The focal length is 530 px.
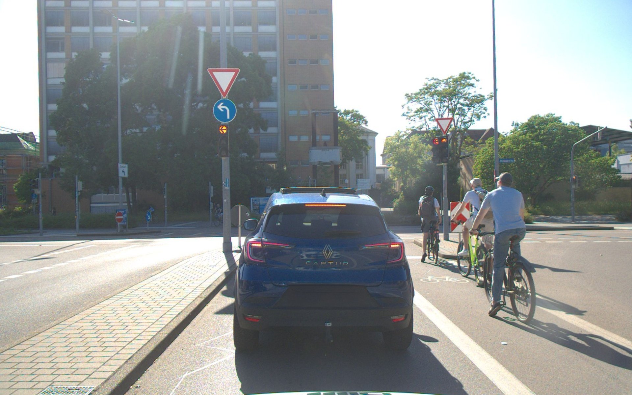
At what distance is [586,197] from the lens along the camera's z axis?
165ft

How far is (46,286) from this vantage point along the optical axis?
31.2 feet

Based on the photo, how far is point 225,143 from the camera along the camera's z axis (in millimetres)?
53866

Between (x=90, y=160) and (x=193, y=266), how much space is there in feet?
152

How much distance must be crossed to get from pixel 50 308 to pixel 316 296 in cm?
476

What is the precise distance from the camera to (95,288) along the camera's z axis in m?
9.16

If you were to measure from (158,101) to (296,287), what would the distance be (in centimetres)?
5018

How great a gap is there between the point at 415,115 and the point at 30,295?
66.4 m

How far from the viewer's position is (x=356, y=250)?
4.80 meters

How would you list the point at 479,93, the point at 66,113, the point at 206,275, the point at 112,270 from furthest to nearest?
the point at 479,93
the point at 66,113
the point at 112,270
the point at 206,275

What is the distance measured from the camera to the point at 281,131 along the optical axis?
7940 cm

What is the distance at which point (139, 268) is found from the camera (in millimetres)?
11764

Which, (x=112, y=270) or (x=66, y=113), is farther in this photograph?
(x=66, y=113)

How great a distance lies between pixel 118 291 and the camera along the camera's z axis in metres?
8.65

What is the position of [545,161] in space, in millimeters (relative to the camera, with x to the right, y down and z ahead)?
(17523, -2480, 41487)

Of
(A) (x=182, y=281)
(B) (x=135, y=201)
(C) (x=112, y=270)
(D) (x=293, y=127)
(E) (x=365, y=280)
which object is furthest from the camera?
(D) (x=293, y=127)

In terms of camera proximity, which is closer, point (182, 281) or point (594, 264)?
point (182, 281)

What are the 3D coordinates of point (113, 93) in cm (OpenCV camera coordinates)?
(-2015, -931, 5149)

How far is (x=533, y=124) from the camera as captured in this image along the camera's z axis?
45.1 metres

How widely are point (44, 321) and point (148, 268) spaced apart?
4.93m

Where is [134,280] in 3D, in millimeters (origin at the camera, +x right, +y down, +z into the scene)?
(-3466, 1522, 9860)

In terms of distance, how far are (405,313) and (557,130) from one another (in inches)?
1673

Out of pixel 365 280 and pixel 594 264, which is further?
pixel 594 264
